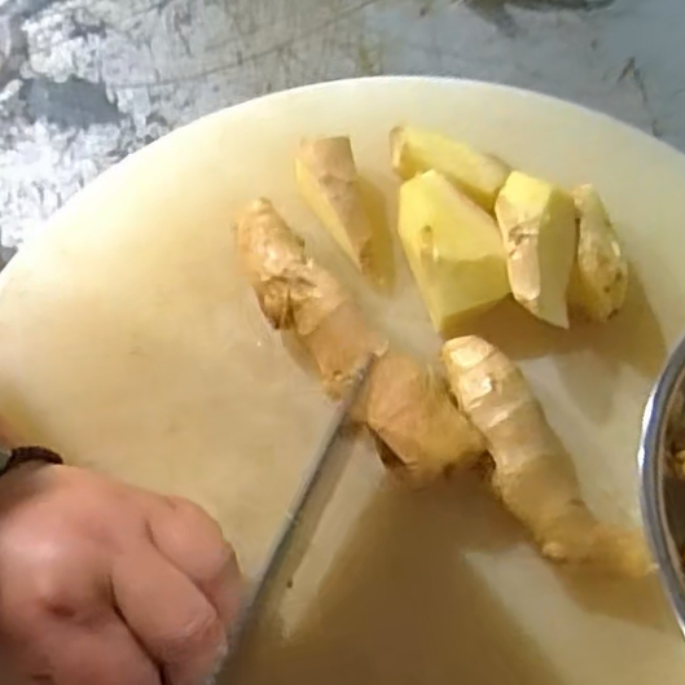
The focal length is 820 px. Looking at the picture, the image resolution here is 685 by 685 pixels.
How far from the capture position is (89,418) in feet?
1.08

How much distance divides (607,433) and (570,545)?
0.190 ft

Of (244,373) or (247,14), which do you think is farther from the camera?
(247,14)

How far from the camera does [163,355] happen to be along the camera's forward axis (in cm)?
34.3

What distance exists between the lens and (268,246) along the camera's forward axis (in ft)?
1.12

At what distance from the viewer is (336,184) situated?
355 mm

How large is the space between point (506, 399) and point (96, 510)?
0.16m

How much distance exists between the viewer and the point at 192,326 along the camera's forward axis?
13.75 inches

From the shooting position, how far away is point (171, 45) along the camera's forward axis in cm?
45.8

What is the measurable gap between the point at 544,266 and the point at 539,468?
0.08 meters

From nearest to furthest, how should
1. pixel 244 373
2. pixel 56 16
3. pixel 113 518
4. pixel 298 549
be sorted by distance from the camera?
pixel 113 518 → pixel 298 549 → pixel 244 373 → pixel 56 16

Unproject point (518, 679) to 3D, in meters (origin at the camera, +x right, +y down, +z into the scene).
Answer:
(0.066, 0.126, 0.306)

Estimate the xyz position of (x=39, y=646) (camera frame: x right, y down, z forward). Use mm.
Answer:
(-89, 89, 236)

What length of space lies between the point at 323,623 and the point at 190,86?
297mm

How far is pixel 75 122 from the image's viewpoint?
43.7 centimetres

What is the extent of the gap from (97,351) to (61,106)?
17.0cm

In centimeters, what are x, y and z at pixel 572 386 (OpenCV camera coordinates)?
(9.8, 1.9, 35.1)

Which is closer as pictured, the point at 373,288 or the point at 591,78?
the point at 373,288

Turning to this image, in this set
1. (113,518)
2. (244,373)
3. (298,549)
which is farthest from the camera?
(244,373)

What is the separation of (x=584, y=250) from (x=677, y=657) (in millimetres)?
161

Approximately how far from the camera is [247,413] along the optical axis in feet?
1.11

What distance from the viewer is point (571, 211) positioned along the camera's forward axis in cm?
33.8

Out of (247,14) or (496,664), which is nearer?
(496,664)
